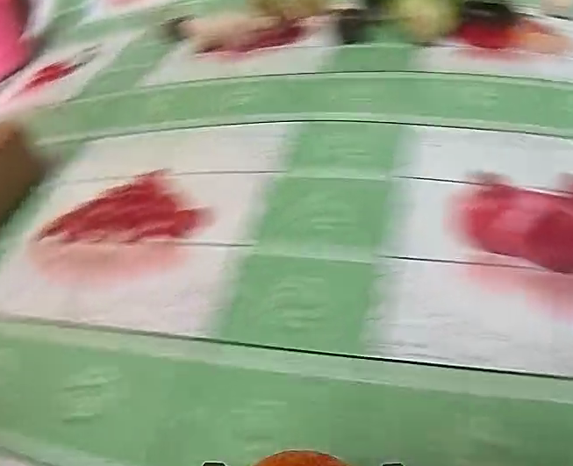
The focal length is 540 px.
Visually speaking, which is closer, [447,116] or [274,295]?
[274,295]

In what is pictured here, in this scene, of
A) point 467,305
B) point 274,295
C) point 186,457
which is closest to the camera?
point 186,457

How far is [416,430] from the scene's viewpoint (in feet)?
0.483

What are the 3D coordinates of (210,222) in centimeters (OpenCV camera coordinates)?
(-3.3, -0.5, 23.5)

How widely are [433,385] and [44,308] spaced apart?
0.165 metres

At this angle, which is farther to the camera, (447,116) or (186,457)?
(447,116)

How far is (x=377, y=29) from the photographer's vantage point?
14.55 inches

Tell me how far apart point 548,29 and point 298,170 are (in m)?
0.241

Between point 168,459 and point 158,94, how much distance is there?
26.3cm

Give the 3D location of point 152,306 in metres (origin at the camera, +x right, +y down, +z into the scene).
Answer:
(-0.053, 0.028, 0.205)

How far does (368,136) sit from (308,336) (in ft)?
0.402

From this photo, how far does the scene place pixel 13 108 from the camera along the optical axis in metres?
0.421

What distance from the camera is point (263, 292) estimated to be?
7.85 inches

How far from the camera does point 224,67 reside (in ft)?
1.191

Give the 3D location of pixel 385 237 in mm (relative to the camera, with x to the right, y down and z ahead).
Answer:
(39, 1, 209)

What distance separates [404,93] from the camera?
11.44 inches

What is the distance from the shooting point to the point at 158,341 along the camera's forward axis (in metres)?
0.191

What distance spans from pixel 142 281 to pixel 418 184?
4.86 inches

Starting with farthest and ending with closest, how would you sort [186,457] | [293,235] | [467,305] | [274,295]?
[293,235] > [274,295] > [467,305] > [186,457]

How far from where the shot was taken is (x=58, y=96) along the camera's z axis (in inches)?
15.92

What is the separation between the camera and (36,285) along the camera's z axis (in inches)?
9.11

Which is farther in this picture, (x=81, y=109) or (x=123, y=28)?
(x=123, y=28)

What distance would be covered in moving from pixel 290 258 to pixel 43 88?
34.3 centimetres
